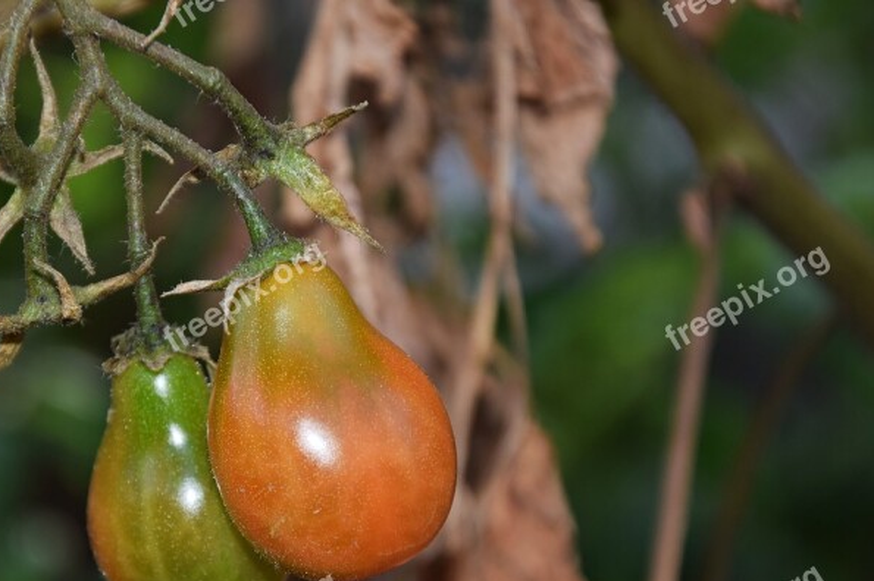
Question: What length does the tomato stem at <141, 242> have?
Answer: 1.2 inches.

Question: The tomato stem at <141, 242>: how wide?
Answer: 0.1 inches.

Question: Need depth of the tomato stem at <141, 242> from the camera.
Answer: 12.0 inches.

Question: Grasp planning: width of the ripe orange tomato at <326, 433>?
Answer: 1.2 inches.

